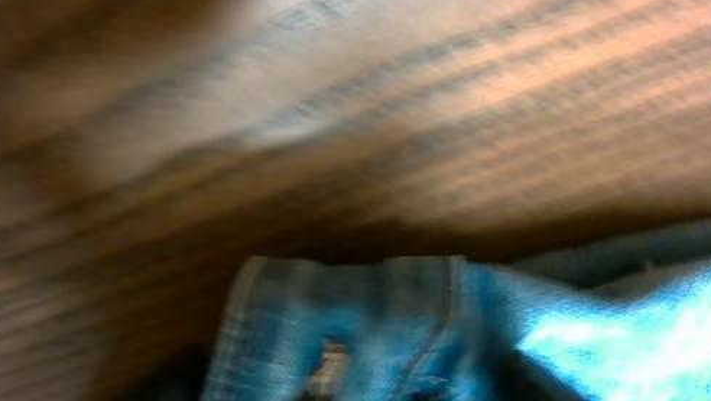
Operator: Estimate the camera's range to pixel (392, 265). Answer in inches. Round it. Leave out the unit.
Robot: 4
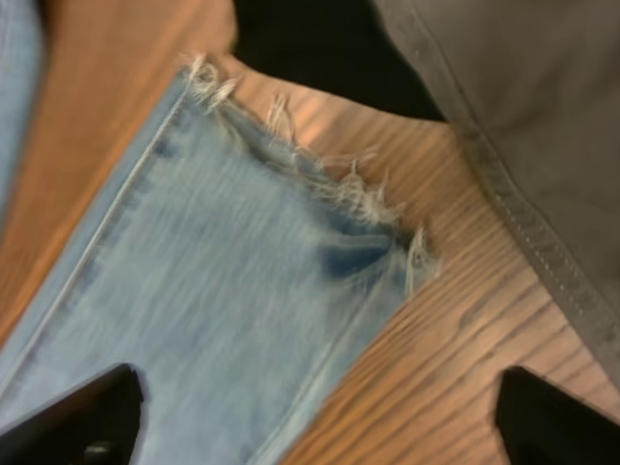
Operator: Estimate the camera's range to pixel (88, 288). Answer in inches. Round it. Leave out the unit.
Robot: 9
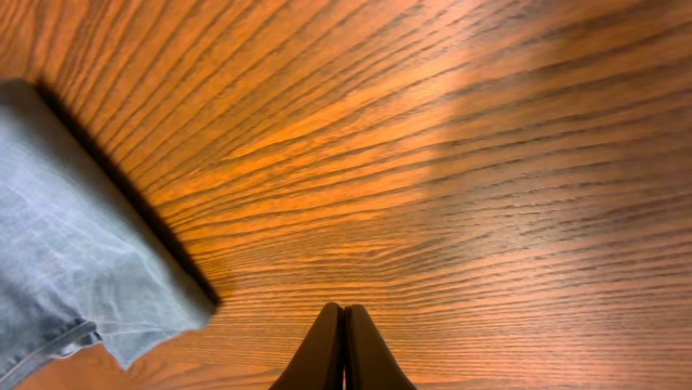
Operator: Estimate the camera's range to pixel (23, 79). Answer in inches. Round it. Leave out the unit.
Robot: 9
